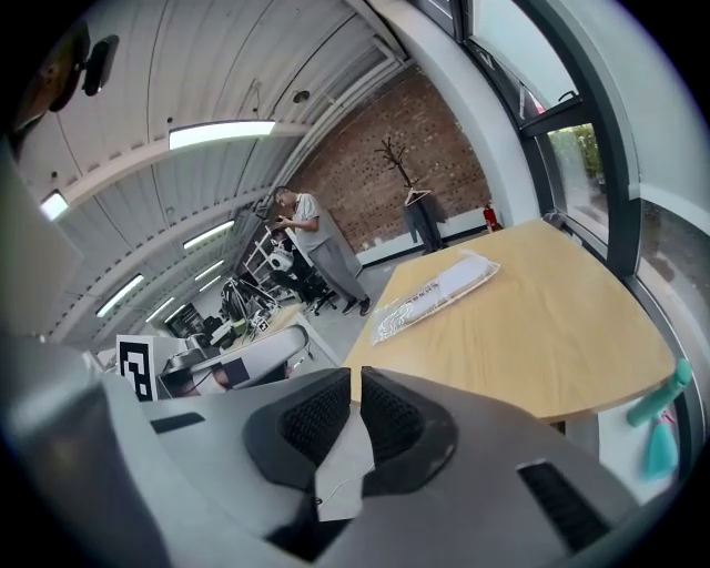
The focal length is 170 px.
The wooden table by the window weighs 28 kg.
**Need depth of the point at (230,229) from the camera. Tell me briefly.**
It's 394 cm away.

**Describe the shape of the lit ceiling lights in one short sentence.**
The ceiling lights are long, narrow strips.

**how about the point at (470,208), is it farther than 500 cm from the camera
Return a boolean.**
False

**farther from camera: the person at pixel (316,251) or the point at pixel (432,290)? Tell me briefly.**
The person is further.

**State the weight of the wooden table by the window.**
28 kg

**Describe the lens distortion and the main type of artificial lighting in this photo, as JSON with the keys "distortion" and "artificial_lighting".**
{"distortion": "strong fisheye", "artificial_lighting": "long ceiling strip lights"}

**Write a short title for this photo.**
Gripper's View of a Workshop

